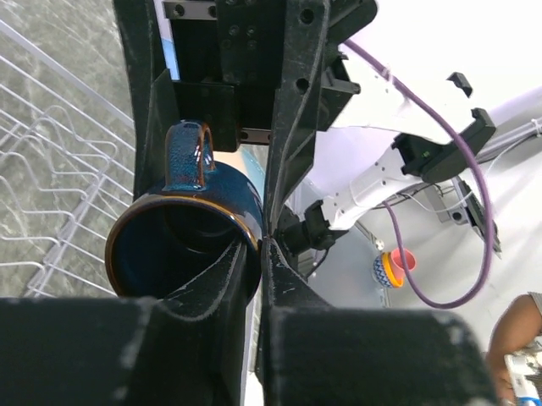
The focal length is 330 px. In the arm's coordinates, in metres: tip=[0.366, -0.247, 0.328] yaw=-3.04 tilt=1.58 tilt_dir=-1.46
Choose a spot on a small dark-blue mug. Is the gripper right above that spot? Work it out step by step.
Small dark-blue mug: pixel (178, 228)
Spot straight below the gripper: (30, 366)
Offset right in the image ≈ -0.017 m (as if seen from straight overhead; perspective puts the point's pixel right of the landing spot)
Offset up in the image ≈ 0.021 m
Image right, in the arm's axes = (cos(yaw), sin(yaw)) = (cos(-3.04), sin(-3.04)) = (-0.995, -0.101)
Image up, in the arm's axes = (-sin(yaw), cos(yaw)) = (0.101, -0.995)
Move = offset right * image right + offset up * image up = -0.017 * (-0.995, -0.101) + 0.021 * (0.101, -0.995) = (0.019, -0.019) m
Target = tip + move = (0.366, -0.247) + (0.019, -0.019) = (0.385, -0.266) m
Length of the move = sqrt(0.019^2 + (-0.019)^2) = 0.027 m
Lined up (within 0.02 m)? 0.027 >= 0.02, so no
